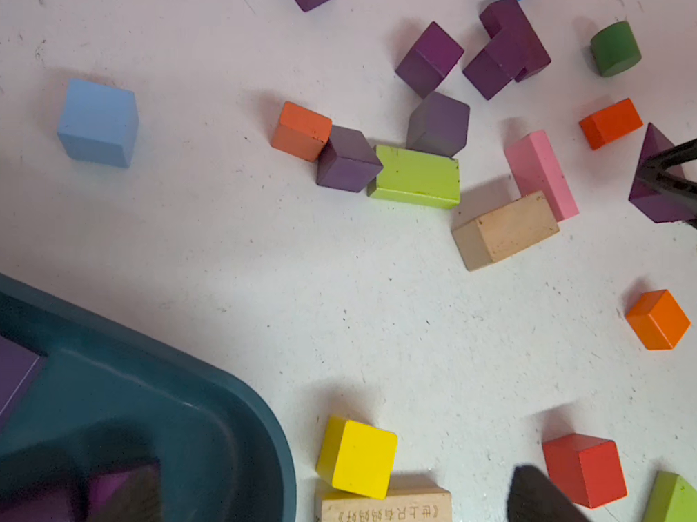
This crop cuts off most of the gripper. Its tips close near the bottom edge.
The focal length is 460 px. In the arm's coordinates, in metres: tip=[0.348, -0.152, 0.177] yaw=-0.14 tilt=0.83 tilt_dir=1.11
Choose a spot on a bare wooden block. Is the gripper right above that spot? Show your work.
Bare wooden block: at (382, 518)
Where the gripper would land: (237, 435)
Error right in the image: about 0.076 m
Error up in the image: about -0.040 m
Image right, in the arm's axes = (cos(yaw), sin(yaw)) = (cos(-0.14), sin(-0.14)) = (0.990, -0.140)
Image up, in the arm's axes = (-sin(yaw), cos(yaw)) = (0.140, 0.990)
Move = error right * image right + error up * image up = 0.076 * (0.990, -0.140) + (-0.040) * (0.140, 0.990) = (0.070, -0.050) m
New position = tip + move = (0.348, -0.152) + (0.070, -0.050) = (0.418, -0.202) m
Length of the move = sqrt(0.070^2 + (-0.050)^2) = 0.086 m
Lined up (within 0.02 m)? 0.086 >= 0.02, so no
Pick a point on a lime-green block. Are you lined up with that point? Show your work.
Lime-green block: at (415, 176)
Where the gripper would land: (237, 435)
Error right in the image: about 0.104 m
Error up in the image: about 0.142 m
Image right, in the arm's axes = (cos(yaw), sin(yaw)) = (cos(-0.14), sin(-0.14)) = (0.990, -0.140)
Image up, in the arm's axes = (-sin(yaw), cos(yaw)) = (0.140, 0.990)
Move = error right * image right + error up * image up = 0.104 * (0.990, -0.140) + 0.142 * (0.140, 0.990) = (0.123, 0.126) m
New position = tip + move = (0.348, -0.152) + (0.123, 0.126) = (0.471, -0.026) m
Length of the move = sqrt(0.123^2 + 0.126^2) = 0.176 m
Lined up (within 0.02 m)? 0.176 >= 0.02, so no
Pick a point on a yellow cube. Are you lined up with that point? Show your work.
Yellow cube: at (357, 456)
Where the gripper would land: (237, 435)
Error right in the image: about 0.057 m
Error up in the image: about -0.009 m
Image right, in the arm's axes = (cos(yaw), sin(yaw)) = (cos(-0.14), sin(-0.14)) = (0.990, -0.140)
Image up, in the arm's axes = (-sin(yaw), cos(yaw)) = (0.140, 0.990)
Move = error right * image right + error up * image up = 0.057 * (0.990, -0.140) + (-0.009) * (0.140, 0.990) = (0.055, -0.017) m
New position = tip + move = (0.348, -0.152) + (0.055, -0.017) = (0.403, -0.169) m
Length of the move = sqrt(0.055^2 + (-0.017)^2) = 0.058 m
Lined up (within 0.02 m)? 0.058 >= 0.02, so no
